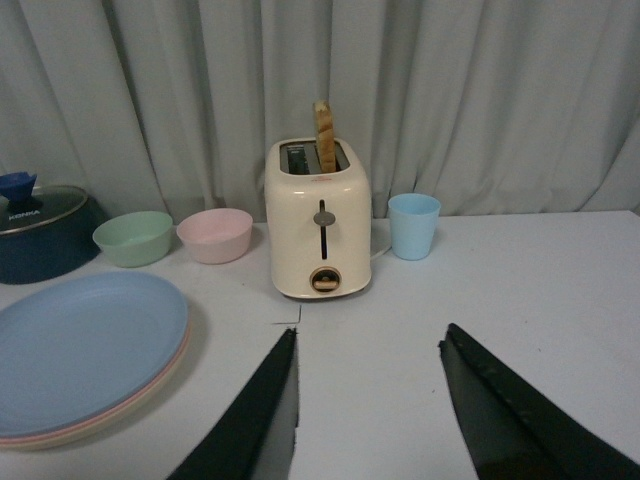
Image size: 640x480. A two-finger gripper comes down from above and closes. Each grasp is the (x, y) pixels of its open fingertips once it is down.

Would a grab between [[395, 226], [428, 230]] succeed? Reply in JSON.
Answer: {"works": false, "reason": "too_narrow"}

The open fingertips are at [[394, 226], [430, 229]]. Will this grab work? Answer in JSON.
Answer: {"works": false, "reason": "too_narrow"}

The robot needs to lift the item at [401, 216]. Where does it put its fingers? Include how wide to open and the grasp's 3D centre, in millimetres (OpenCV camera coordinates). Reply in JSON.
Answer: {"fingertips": [[382, 227], [443, 234]], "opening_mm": 88, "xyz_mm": [136, -21, 589]}

